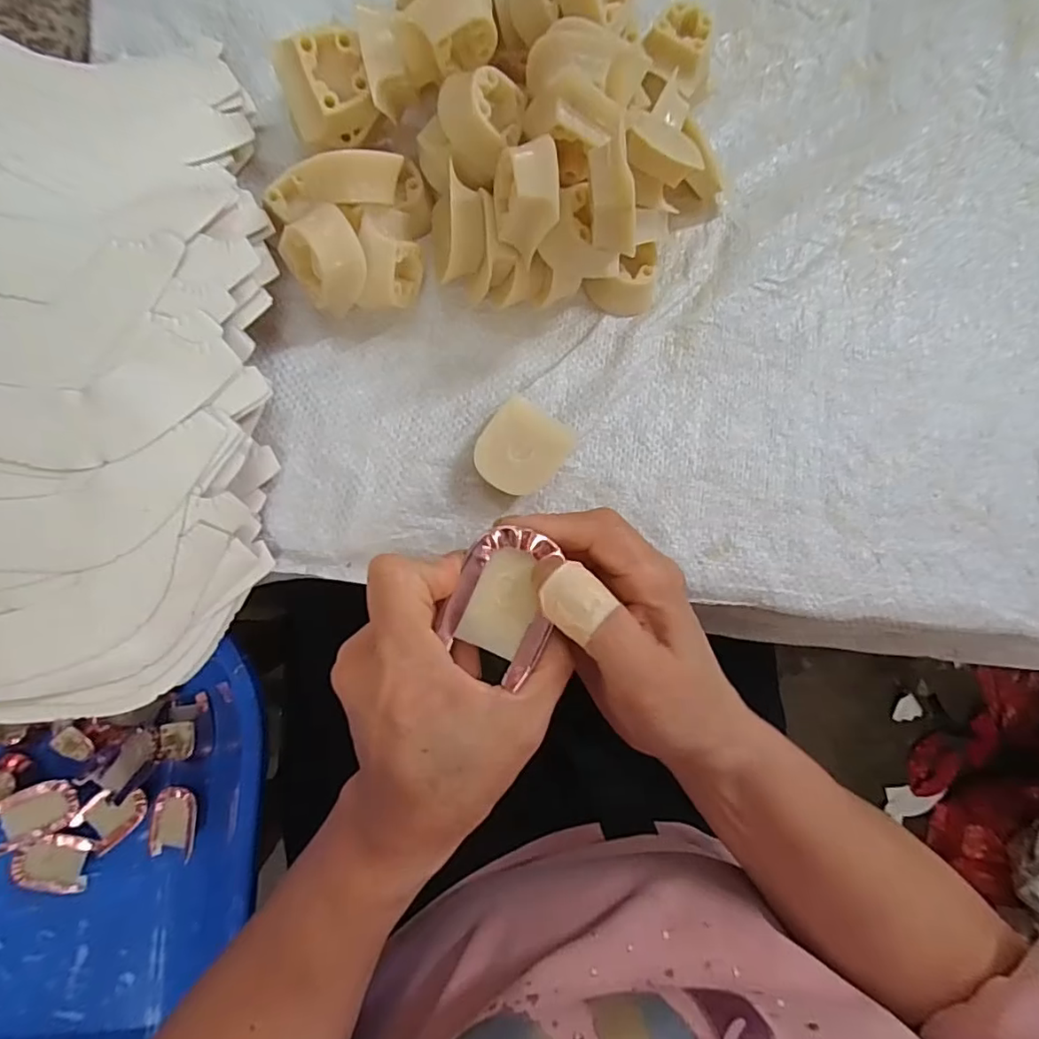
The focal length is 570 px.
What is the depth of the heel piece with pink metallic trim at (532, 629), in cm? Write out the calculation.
Edge pixels: (561, 549), (500, 683)
Real size: about 5.4 cm
Size in the image = sqrt((561 - 500)^2 + (683 - 549)^2) = 147 px
Depth = focal length * real size / size in the image = 570 * 5.4 / 147 = 20.9 cm
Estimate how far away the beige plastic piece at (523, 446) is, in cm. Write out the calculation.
Edge pixels: (545, 412), (494, 488)
Real size: about 4.5 cm
Size in the image = sqrt((545 - 494)^2 + (488 - 412)^2) = 92 px
Depth = focal length * real size / size in the image = 570 * 4.5 / 92 = 27.9 cm
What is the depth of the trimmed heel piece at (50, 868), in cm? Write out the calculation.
Edge pixels: (10, 864), (85, 864)
Real size: about 5.9 cm
Size in the image = 85 - 10 = 75 px
Depth = focal length * real size / size in the image = 570 * 5.9 / 75 = 44.8 cm
